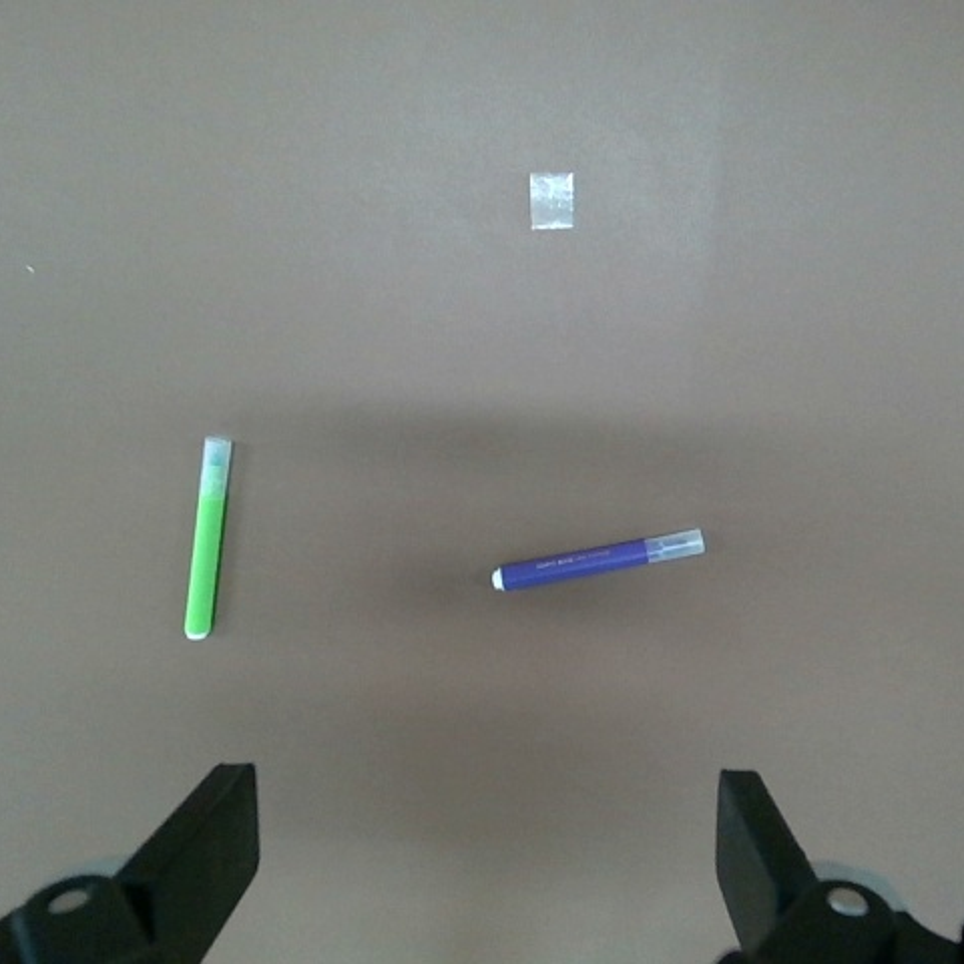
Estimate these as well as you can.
Query: If the green pen at pixel (203, 539) and the purple pen at pixel (599, 561) swapped places, which way would the purple pen at pixel (599, 561) have to move across the image, left or right?
Result: left
Query: If the robot visits the purple pen at pixel (599, 561) first and then the green pen at pixel (203, 539), which way does it travel between them, left or right?
Result: left
